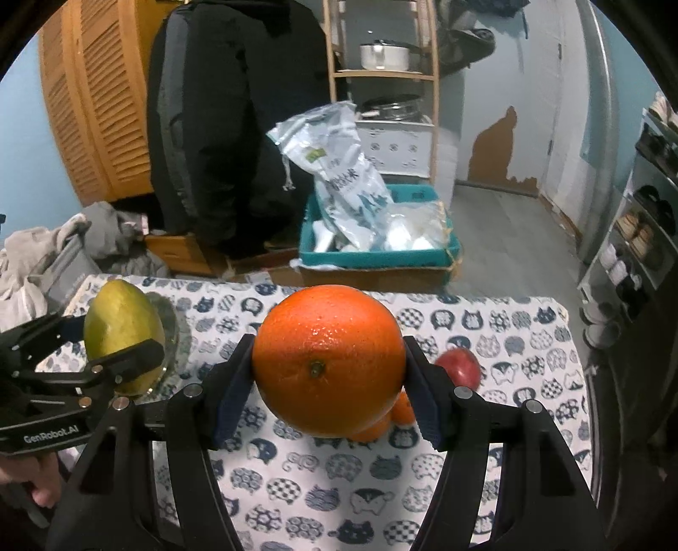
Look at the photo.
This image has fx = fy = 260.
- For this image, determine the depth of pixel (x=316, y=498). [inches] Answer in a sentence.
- The z-distance from the camera to pixel (x=316, y=498) is 8.8 inches.
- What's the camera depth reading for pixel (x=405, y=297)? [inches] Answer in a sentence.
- From where the picture was taken, pixel (x=405, y=297) is about 15.9 inches away.
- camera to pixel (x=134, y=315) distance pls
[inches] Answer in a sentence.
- Pixel (x=134, y=315) appears at a camera distance of 5.1 inches.
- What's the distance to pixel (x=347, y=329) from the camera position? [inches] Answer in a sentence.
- The scene depth at pixel (x=347, y=329) is 3.6 inches.
